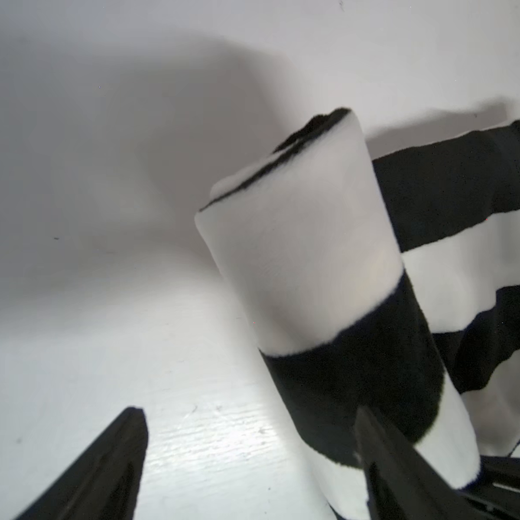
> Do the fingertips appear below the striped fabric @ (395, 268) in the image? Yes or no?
Yes.
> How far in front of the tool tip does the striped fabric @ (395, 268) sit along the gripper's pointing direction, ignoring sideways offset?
3.9 centimeters forward.
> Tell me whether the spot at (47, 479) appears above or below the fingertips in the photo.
Below.
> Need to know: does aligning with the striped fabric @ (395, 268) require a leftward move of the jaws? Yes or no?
no
